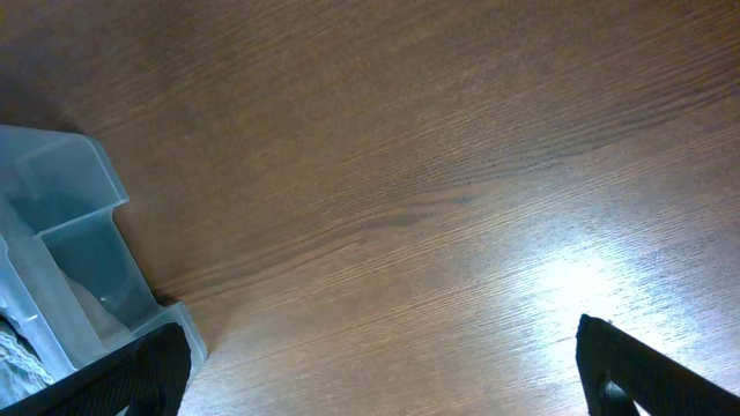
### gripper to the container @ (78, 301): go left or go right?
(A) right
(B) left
B

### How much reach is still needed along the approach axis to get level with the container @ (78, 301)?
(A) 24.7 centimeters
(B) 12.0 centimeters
B

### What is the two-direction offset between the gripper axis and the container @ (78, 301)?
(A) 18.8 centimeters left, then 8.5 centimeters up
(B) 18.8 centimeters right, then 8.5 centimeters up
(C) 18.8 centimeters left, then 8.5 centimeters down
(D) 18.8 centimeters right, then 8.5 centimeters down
C

